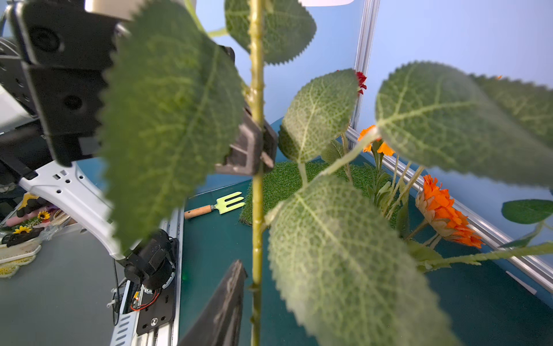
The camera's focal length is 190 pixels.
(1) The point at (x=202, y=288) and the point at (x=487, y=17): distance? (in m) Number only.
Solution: 0.850
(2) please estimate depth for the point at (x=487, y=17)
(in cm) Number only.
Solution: 40.3
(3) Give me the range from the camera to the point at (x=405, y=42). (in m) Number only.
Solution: 0.585
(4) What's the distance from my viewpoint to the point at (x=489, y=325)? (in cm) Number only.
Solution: 38.7
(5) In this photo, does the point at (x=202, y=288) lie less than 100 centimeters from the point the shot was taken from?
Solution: yep
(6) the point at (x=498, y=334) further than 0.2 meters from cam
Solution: yep
